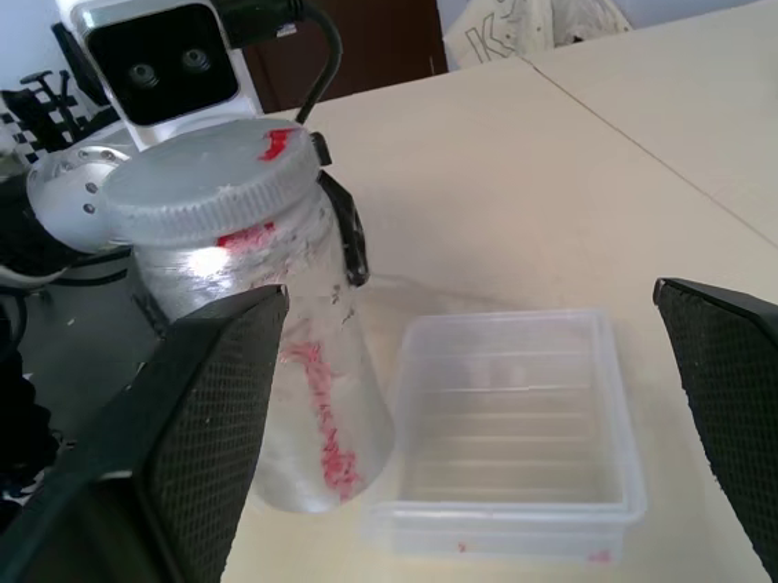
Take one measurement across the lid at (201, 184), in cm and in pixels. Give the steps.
Actual span ≈ 4.9 cm
Edge pixels: (105, 210), (315, 154)
Apparent span = √((315 - 105)² + (210 - 154)²) = 217 px
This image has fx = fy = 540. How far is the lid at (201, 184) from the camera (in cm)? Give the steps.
Depth = focal length · actual span / apparent span = 540 · 4.9 / 217 = 12.2 cm
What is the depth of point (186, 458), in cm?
6.1
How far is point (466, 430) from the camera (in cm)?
25.7
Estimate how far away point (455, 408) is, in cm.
26.9
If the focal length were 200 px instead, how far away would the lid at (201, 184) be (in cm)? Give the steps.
Depth = focal length · actual span / apparent span = 200 · 4.9 / 217 = 4.5 cm
